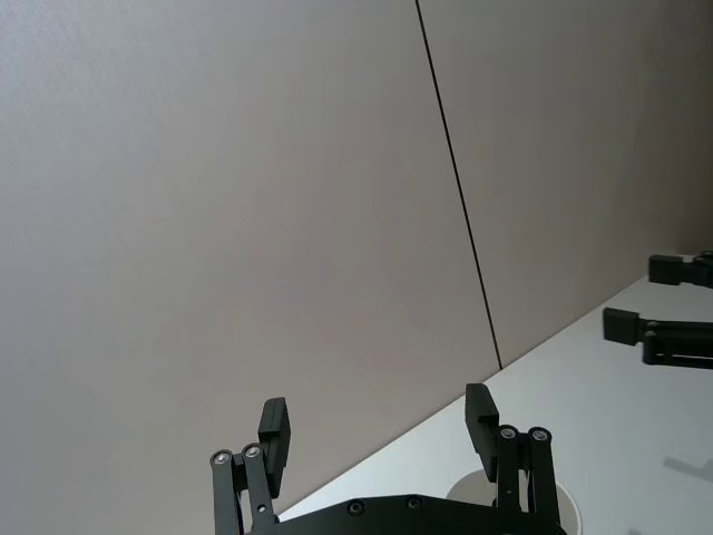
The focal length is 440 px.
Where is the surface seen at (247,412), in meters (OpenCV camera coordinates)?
(-0.112, 0.154, 0.443)

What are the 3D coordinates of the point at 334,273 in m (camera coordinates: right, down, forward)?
(-0.025, 0.013, 0.465)

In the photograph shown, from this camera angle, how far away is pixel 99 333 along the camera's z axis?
1.230ft

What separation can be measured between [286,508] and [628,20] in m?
0.770

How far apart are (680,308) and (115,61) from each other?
28.82 inches

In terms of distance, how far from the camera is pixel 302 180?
43.6 cm

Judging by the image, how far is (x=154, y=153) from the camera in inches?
14.81

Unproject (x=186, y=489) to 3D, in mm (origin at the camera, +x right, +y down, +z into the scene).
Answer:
(-168, 223, 425)

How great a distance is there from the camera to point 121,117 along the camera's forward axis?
1.188ft

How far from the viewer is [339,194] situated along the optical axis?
17.95 inches

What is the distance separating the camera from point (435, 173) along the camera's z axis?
50.4cm

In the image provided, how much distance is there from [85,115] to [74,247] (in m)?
0.108

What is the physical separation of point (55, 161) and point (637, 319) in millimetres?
422

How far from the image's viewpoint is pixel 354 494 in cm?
46.7

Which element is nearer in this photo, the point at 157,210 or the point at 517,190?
the point at 157,210

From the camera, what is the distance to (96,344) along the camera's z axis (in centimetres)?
37.5

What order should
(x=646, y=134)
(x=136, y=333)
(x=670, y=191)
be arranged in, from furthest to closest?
1. (x=670, y=191)
2. (x=646, y=134)
3. (x=136, y=333)

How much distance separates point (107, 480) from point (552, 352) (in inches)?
20.97

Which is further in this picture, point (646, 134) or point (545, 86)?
point (646, 134)

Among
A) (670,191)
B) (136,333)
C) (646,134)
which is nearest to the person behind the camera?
(136,333)

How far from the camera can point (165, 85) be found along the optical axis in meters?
0.373

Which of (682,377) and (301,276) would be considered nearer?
(301,276)

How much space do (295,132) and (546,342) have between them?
44.6 cm
